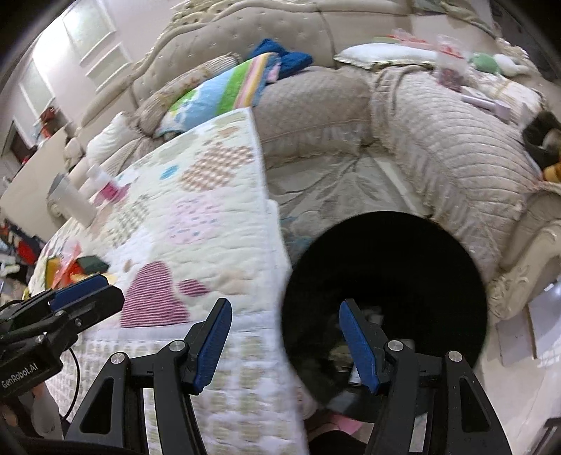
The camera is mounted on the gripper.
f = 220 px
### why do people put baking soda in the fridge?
it helps absorb unpleasant smells.

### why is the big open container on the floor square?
it's actually round, not square.

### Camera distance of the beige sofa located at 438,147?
Somewhere near 48.0 centimeters.

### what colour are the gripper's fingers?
black

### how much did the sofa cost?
i can't tell what it cost from a photo.

